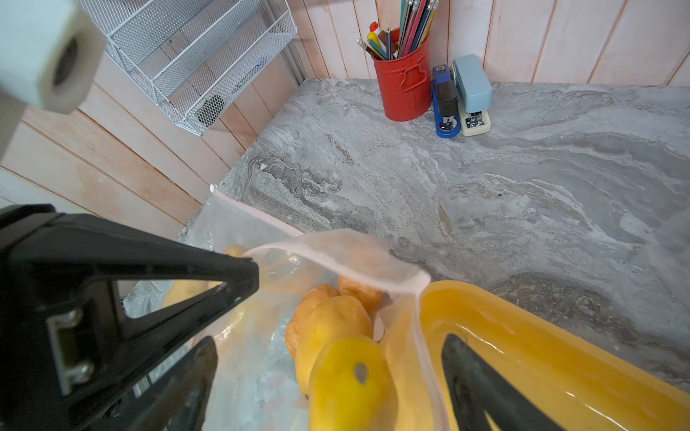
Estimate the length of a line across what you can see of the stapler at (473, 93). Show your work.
True size ~ 13.9 cm
Opposite edges: (468, 55), (480, 133)
Size in pixels = sqrt((480 - 468)**2 + (133 - 55)**2) = 79 px
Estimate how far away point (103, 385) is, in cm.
9.0
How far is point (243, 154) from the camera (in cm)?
64.5
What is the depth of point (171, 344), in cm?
10.3
